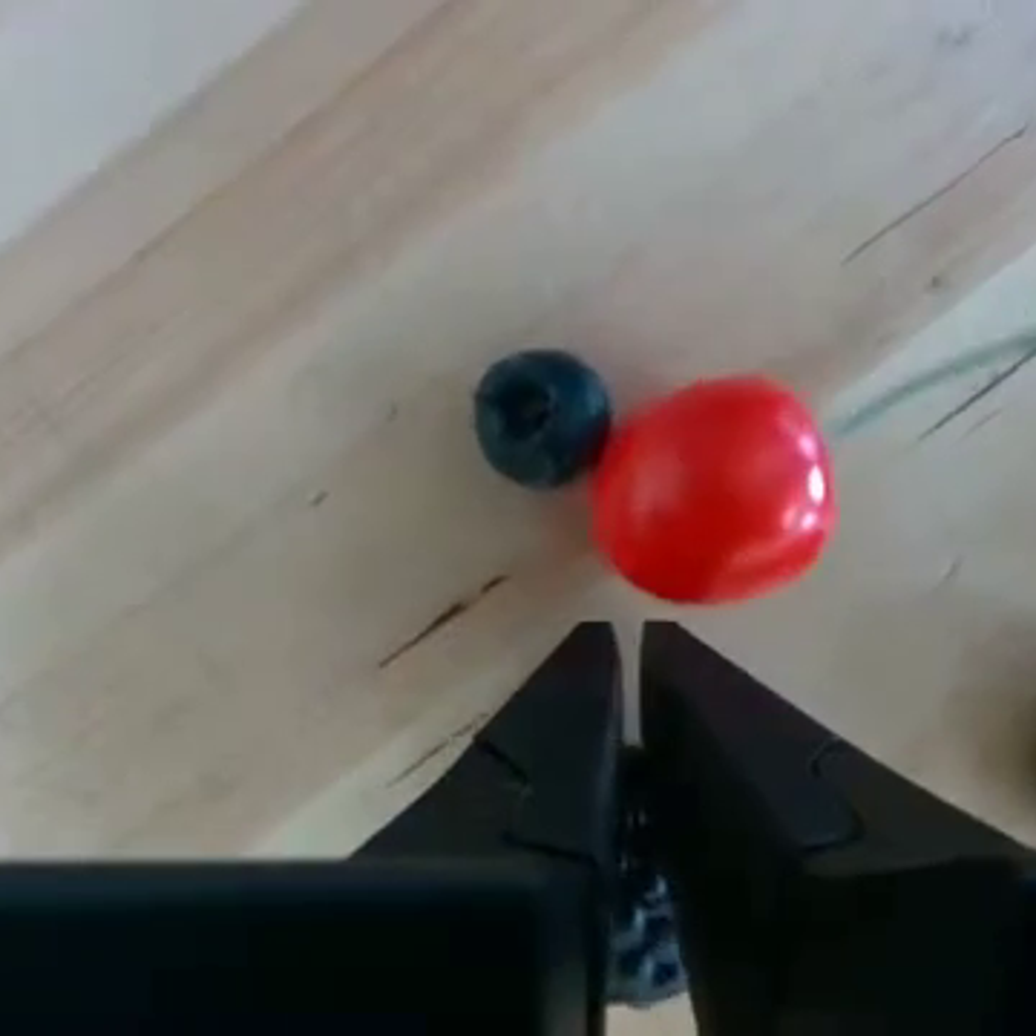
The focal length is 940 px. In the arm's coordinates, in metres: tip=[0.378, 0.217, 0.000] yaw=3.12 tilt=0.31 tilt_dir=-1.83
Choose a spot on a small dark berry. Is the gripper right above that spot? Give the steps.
Small dark berry: at (542, 412)
Where the gripper would land: (640, 664)
Gap right in the picture ≈ -0.013 m
Gap up in the picture ≈ 0.030 m
Picture right, in the arm's axes = (cos(yaw), sin(yaw)) = (cos(3.12), sin(3.12)) = (-1.000, 0.022)
Picture up, in the arm's axes = (-sin(yaw), cos(yaw)) = (-0.022, -1.000)
Move = gap right * picture right + gap up * picture up = -0.013 * (-1.000, 0.022) + 0.030 * (-0.022, -1.000) = (0.012, -0.030) m
New position = tip + move = (0.378, 0.217) + (0.012, -0.030) = (0.390, 0.187) m
Distance to move = sqrt(0.012^2 + (-0.030)^2) = 0.032 m
Lined up (within 0.02 m)? 0.032 >= 0.02, so no
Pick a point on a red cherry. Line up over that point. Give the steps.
Red cherry: at (715, 493)
Where the gripper would land: (640, 664)
Gap right in the picture ≈ 0.005 m
Gap up in the picture ≈ 0.022 m
Picture right, in the arm's axes = (cos(yaw), sin(yaw)) = (cos(3.12), sin(3.12)) = (-1.000, 0.022)
Picture up, in the arm's axes = (-sin(yaw), cos(yaw)) = (-0.022, -1.000)
Move = gap right * picture right + gap up * picture up = 0.005 * (-1.000, 0.022) + 0.022 * (-0.022, -1.000) = (-0.005, -0.022) m
New position = tip + move = (0.378, 0.217) + (-0.005, -0.022) = (0.373, 0.195) m
Distance to move = sqrt((-0.005)^2 + (-0.022)^2) = 0.023 m
Lined up to begin with (within 0.02 m)? 0.023 >= 0.02, so no
